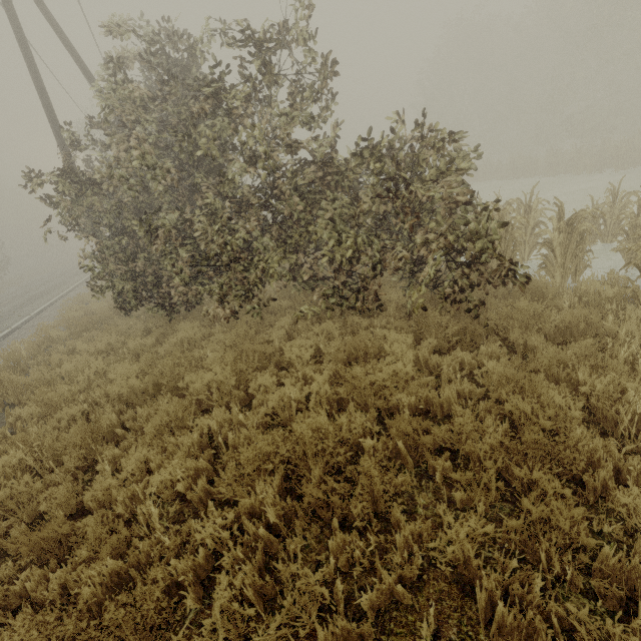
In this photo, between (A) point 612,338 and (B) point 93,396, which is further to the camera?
(B) point 93,396

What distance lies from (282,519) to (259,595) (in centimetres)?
57

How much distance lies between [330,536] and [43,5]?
14.1 meters

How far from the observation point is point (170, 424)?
4484 mm

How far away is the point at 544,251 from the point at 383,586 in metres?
10.6

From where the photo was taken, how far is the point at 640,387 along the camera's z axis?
326 centimetres

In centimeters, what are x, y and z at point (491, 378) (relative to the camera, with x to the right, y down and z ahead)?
(227, 77, 426)

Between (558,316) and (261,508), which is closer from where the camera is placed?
(261,508)

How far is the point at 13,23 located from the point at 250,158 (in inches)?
347

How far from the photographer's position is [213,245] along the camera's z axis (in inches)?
223

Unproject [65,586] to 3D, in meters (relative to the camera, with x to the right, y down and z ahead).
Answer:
(-2.36, 2.46, 2.97)

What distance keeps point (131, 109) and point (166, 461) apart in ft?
20.2

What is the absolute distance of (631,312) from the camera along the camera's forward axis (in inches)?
180

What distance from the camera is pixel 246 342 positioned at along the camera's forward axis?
6.09 m

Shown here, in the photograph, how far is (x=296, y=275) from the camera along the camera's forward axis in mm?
8109

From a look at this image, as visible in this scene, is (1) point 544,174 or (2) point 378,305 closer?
(2) point 378,305

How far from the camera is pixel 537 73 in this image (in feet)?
99.0

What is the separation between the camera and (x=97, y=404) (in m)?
5.88

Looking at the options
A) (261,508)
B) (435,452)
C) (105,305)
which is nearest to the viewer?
(261,508)

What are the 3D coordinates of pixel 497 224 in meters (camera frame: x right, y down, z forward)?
(2.67, -1.44, 4.83)

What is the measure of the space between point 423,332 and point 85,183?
800cm

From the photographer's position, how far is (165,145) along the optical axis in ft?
22.2

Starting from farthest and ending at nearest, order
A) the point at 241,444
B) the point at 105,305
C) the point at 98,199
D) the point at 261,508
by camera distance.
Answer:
the point at 105,305, the point at 98,199, the point at 241,444, the point at 261,508
